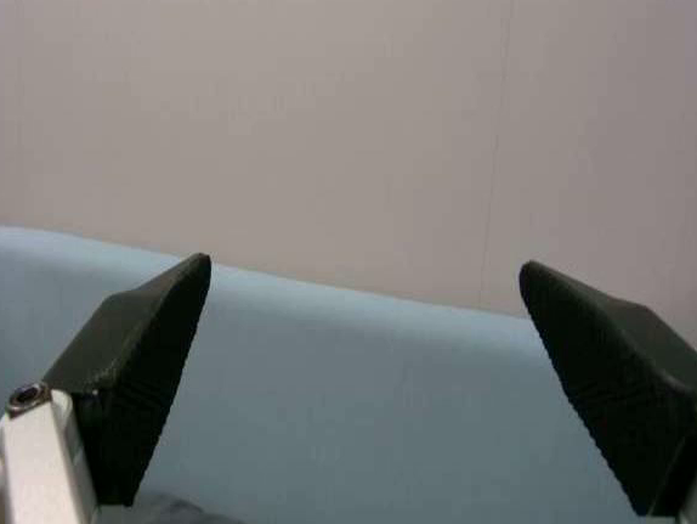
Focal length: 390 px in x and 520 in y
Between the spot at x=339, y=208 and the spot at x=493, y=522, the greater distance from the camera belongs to the spot at x=339, y=208.
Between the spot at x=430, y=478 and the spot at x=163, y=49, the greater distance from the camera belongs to the spot at x=163, y=49.
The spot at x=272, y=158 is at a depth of 0.843 m.
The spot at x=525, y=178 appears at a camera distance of 0.768 m.
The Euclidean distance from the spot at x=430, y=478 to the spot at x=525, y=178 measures 0.458 m.
